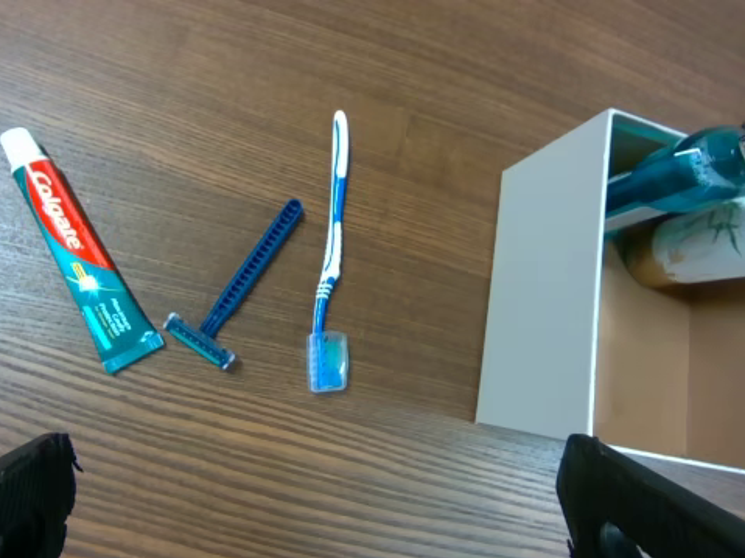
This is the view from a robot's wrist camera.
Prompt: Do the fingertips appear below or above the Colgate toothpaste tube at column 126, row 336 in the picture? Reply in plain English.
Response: The fingertips appear below the Colgate toothpaste tube at column 126, row 336 in the picture.

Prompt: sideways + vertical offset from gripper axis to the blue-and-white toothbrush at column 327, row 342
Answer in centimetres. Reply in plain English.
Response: Aligning the claw with the blue-and-white toothbrush at column 327, row 342 in the gripper frame takes 0.5 cm right and 10.1 cm down.

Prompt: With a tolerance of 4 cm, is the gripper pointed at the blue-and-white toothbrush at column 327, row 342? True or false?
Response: false

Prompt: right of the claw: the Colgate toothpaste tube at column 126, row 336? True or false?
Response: false

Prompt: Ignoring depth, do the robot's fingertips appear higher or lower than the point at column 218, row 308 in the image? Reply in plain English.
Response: In the image, the robot's fingertips appear lower than the point at column 218, row 308.

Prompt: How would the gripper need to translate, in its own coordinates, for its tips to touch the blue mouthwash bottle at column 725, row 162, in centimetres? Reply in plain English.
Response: Relative to the jaws and in their own frame, the blue mouthwash bottle at column 725, row 162 is 19.8 cm right, 1.7 cm up and 17.4 cm forward.

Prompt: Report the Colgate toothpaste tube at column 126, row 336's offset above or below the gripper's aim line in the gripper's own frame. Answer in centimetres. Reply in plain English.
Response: The TCP, moving up or down in the gripper's frame to center on the Colgate toothpaste tube at column 126, row 336, needs to go 8.1 cm down.

